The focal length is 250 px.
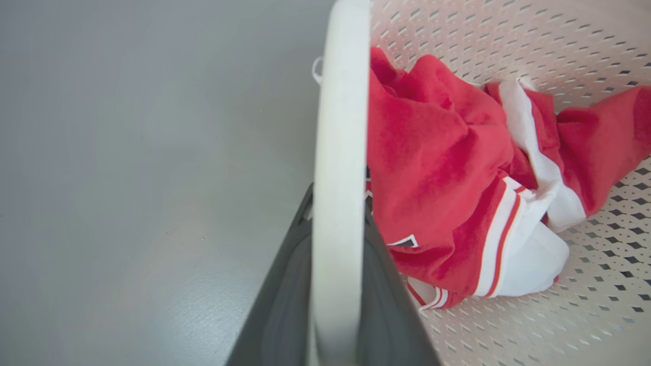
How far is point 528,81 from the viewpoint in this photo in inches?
7.82

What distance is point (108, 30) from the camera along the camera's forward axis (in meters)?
0.212

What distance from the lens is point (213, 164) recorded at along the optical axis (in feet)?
0.711

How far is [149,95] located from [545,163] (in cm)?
32.4

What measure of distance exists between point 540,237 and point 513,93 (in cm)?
11.6

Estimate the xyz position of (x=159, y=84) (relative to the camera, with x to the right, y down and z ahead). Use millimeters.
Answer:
(-144, -79, 212)

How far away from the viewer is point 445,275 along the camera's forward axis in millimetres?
159

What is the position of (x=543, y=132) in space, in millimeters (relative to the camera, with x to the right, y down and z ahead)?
(170, -32, 188)

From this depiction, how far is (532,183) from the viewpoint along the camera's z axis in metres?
0.183

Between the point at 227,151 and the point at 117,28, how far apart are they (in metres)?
0.148

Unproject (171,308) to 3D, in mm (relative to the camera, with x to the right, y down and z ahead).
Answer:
(-122, 107, 193)

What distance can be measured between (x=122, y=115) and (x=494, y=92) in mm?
313

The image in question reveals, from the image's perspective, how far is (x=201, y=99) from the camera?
0.710ft

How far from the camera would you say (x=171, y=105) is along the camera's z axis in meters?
0.213

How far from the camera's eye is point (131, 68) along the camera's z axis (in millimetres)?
210

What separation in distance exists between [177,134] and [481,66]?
0.848 feet

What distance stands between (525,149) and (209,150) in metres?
0.255

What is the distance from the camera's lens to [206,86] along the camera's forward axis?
0.217 meters
